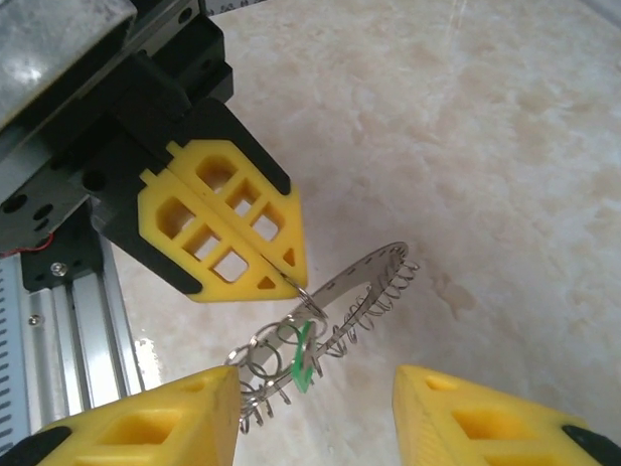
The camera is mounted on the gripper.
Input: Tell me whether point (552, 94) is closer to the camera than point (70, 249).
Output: no
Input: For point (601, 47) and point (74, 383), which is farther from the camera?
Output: point (601, 47)
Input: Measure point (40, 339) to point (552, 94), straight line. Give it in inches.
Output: 24.0
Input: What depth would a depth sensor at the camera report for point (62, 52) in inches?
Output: 2.4
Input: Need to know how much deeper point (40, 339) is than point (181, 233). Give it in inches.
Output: 9.1
